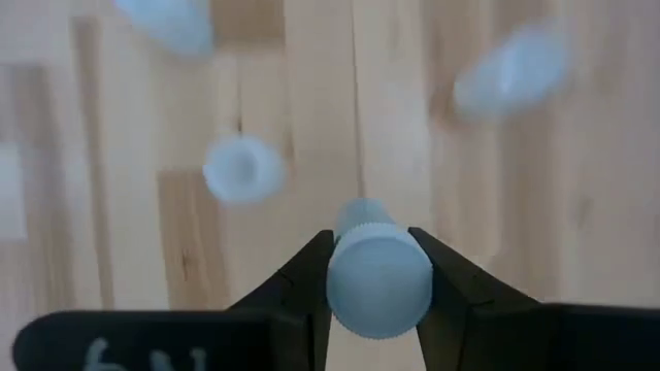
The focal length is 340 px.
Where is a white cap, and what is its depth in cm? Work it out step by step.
Pixel: (378, 288)
Edges: (380, 223), (380, 338)
Span in pixels = 338 - 223 = 115 px
True span: about 2.8 cm
Depth = focal length * true span / span in pixels = 340 * 2.8 / 115 = 8.3 cm
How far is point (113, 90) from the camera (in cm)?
21.6
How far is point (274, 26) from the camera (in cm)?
21.5
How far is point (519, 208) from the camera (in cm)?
22.0
